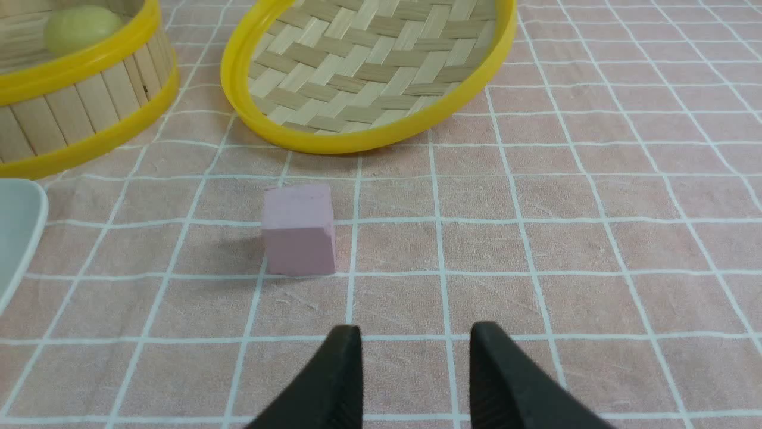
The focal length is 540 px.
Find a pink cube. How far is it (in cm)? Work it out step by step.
Pixel: (297, 229)
Edge pixels: (296, 185), (300, 275)
Apparent size = sqrt((300 - 296)^2 + (275 - 185)^2) = 90 px
Physical size ≈ 4.8 cm
Depth = focal length * physical size / apparent size = 540 * 4.8 / 90 = 28.8 cm
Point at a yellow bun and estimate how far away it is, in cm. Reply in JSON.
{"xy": [80, 27], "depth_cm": 38.6}
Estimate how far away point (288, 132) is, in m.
0.36
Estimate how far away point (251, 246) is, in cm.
30.3
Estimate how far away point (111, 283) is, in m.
0.28
